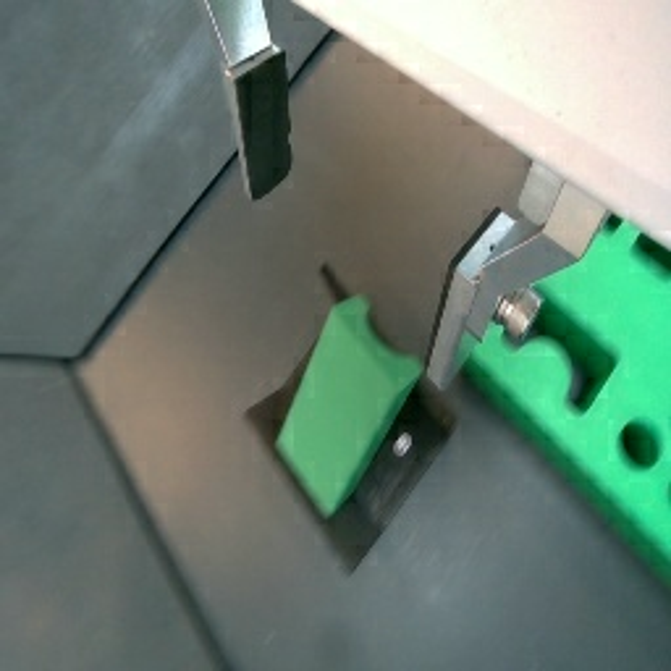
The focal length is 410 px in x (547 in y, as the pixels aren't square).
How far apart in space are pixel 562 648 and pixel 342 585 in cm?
15.4

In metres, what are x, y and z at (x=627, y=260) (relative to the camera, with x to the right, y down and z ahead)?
(0.196, -0.037, 0.265)

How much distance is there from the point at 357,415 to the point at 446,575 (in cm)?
12.4

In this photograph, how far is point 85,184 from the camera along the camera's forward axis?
14.77 inches

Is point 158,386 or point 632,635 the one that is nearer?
point 632,635

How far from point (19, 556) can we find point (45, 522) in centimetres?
2.4

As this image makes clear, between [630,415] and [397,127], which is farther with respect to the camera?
[397,127]

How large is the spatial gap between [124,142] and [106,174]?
0.03 metres

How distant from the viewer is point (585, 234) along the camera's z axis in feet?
0.29

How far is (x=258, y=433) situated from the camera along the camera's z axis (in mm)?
315

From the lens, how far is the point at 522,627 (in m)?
0.28

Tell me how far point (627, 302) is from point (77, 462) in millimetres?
441

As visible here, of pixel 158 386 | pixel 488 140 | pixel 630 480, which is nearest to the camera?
pixel 630 480

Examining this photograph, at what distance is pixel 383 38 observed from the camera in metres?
0.09

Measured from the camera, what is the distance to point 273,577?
0.33 m

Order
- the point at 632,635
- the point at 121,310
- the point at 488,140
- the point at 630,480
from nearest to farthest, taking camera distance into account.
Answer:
the point at 630,480
the point at 632,635
the point at 488,140
the point at 121,310

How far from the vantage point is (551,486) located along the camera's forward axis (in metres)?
0.29

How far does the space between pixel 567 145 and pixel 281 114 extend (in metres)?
0.11

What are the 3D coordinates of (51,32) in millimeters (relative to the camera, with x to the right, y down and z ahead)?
(-235, -193, 345)

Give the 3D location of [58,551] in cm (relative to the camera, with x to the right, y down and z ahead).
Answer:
(-21.3, 12.9, 32.0)

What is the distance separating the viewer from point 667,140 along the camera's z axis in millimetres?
60

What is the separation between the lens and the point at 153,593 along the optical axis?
32.7 centimetres

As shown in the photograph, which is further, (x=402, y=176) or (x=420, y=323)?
(x=402, y=176)
